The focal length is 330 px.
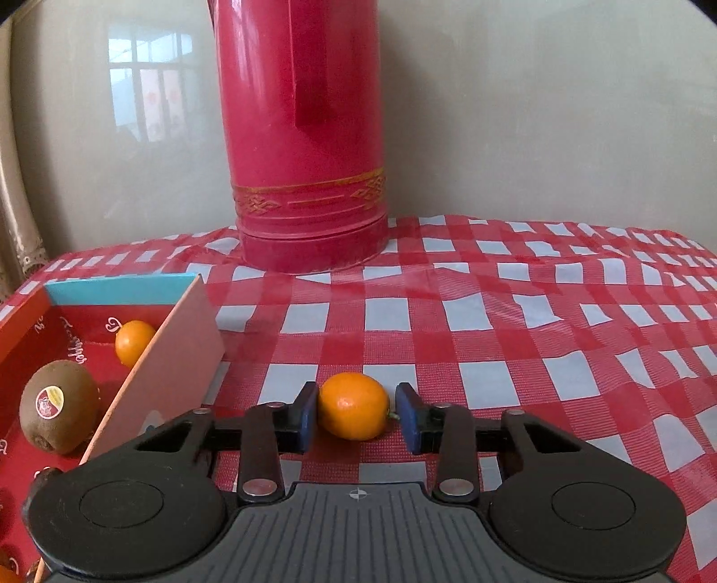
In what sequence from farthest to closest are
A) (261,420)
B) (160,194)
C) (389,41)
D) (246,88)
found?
(160,194), (389,41), (246,88), (261,420)

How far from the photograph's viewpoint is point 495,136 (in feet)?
1.115

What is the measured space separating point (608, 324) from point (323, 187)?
0.794 feet

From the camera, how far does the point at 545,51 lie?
0.878ft

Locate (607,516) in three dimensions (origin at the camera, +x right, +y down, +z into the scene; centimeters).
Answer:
(4.8, 4.0, 4.1)

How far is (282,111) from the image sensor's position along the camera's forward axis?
20.5 cm

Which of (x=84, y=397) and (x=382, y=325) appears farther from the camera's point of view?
(x=382, y=325)

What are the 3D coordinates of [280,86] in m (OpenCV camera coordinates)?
(-0.055, -0.157, 0.193)

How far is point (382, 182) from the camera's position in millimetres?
290

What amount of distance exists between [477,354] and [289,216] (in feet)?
0.567

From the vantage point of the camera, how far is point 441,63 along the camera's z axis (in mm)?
297

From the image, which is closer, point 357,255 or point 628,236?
point 357,255

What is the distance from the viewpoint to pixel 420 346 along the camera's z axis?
20.3 cm

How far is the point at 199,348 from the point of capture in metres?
0.166

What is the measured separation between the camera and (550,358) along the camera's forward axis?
0.184 meters

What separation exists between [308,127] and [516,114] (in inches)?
10.71

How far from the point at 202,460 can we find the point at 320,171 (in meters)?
0.220
